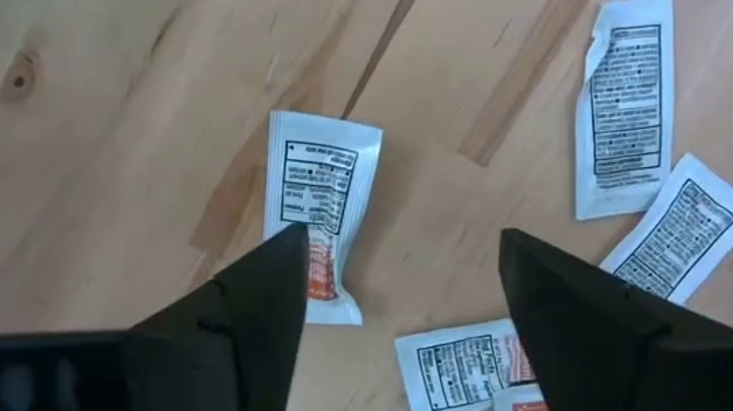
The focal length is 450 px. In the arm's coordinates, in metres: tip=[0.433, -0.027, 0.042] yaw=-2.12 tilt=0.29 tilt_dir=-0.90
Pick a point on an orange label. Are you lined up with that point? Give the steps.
Orange label: pixel (321, 276)
Going straight down, the gripper lands at: (394, 225)
Error right in the image ≈ -0.022 m
Error up in the image ≈ -0.016 m
Image right, in the arm's axes = (cos(yaw), sin(yaw)) = (cos(-2.12), sin(-2.12)) = (-0.522, -0.853)
Image up, in the arm's axes = (-sin(yaw), cos(yaw)) = (0.853, -0.522)
Move = error right * image right + error up * image up = -0.022 * (-0.522, -0.853) + (-0.016) * (0.853, -0.522) = (-0.002, 0.027) m
Target = tip + move = (0.433, -0.027) + (-0.002, 0.027) = (0.431, 0.000) m
Distance to move = sqrt((-0.002)^2 + 0.027^2) = 0.027 m
Lined up (within 0.02 m)? 0.027 >= 0.02, so no
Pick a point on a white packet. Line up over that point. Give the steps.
White packet: pixel (325, 150)
Going straight down, the gripper lands at: (394, 225)
Error right in the image ≈ -0.021 m
Error up in the image ≈ 0.022 m
Image right, in the arm's axes = (cos(yaw), sin(yaw)) = (cos(-2.12), sin(-2.12)) = (-0.522, -0.853)
Image up, in the arm's axes = (-sin(yaw), cos(yaw)) = (0.853, -0.522)
Move = error right * image right + error up * image up = -0.021 * (-0.522, -0.853) + 0.022 * (0.853, -0.522) = (0.030, 0.006) m
Target = tip + move = (0.433, -0.027) + (0.030, 0.006) = (0.463, -0.021) m
Distance to move = sqrt(0.030^2 + 0.006^2) = 0.031 m
Lined up before moving (within 0.02 m)? 0.031 >= 0.02, so no
